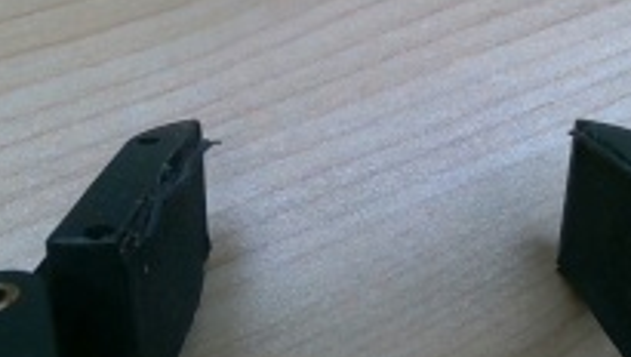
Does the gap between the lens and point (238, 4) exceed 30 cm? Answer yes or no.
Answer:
no
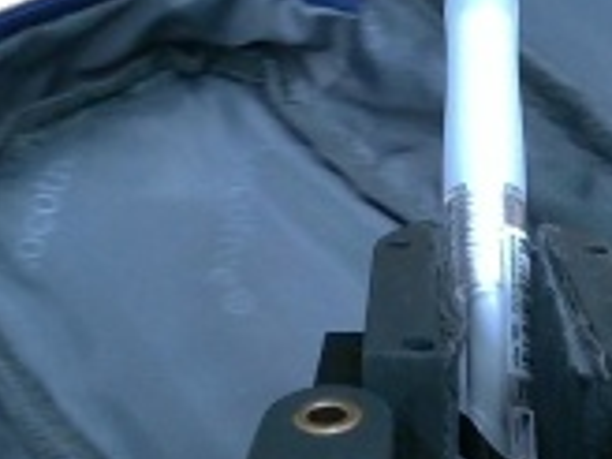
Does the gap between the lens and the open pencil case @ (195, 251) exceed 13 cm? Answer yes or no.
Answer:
yes
